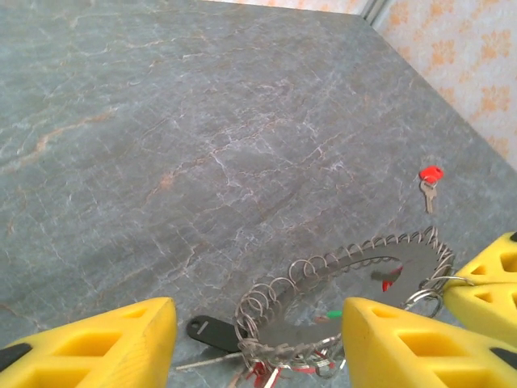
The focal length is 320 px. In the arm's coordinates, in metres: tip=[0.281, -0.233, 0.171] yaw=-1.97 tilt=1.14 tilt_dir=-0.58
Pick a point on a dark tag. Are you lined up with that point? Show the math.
Dark tag: at (212, 333)
Where the gripper would land if lowered vertically: (176, 381)
Gap right in the picture ≈ 0.019 m
Gap up in the picture ≈ 0.031 m
Picture right, in the arm's axes = (cos(yaw), sin(yaw)) = (cos(-1.97), sin(-1.97)) = (-0.389, -0.921)
Picture up, in the arm's axes = (-sin(yaw), cos(yaw)) = (0.921, -0.389)
Move = gap right · picture right + gap up · picture up = 0.019 · (-0.389, -0.921) + 0.031 · (0.921, -0.389) = (0.021, -0.030) m
New position = tip + move = (0.281, -0.233) + (0.021, -0.030) = (0.302, -0.263) m
Distance to move = √(0.021² + (-0.030)²) = 0.037 m
Lined up (within 0.02 m)? 0.037 ≥ 0.02, so no
